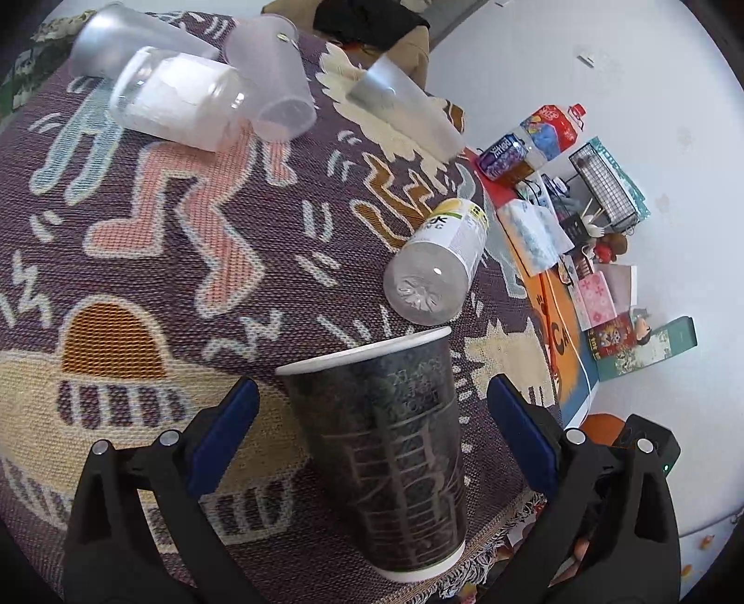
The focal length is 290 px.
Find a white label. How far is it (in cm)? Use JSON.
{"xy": [458, 225], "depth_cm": 22.4}
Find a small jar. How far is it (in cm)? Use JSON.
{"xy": [171, 95], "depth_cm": 11.3}
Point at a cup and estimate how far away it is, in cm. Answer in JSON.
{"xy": [375, 410], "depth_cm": 9.4}
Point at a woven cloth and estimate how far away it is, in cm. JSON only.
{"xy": [161, 271], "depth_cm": 13.2}
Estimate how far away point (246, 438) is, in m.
0.130
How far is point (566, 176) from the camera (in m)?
0.773
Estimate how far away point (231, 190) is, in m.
0.179
